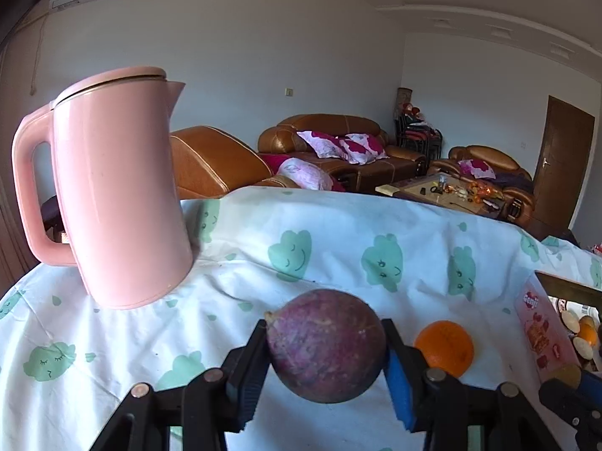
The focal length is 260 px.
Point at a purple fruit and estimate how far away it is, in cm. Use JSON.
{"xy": [326, 340], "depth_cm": 8.4}
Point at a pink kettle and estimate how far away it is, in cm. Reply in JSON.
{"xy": [134, 233], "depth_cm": 18.1}
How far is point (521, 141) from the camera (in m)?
2.831
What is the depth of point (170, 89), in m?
0.165
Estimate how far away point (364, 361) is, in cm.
8.4
